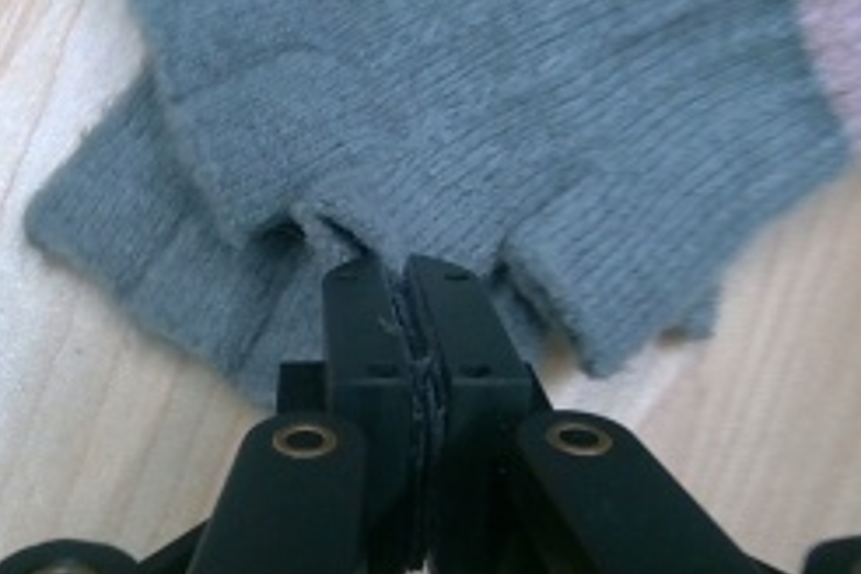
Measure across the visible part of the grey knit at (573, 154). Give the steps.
Physical size ≈ 14.0 cm
Edge pixels: (75, 154), (845, 154)
Size in the image = 845 − 75 = 770 px
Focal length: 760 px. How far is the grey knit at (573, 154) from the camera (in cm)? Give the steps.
Depth = focal length × physical size ÷ size in the image = 760 × 14.0 ÷ 770 = 13.8 cm
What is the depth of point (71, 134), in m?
0.136
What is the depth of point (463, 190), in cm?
12.2
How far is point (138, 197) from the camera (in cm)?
12.5
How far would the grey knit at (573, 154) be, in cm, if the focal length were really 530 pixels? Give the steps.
Depth = focal length × physical size ÷ size in the image = 530 × 14.0 ÷ 770 = 9.6 cm
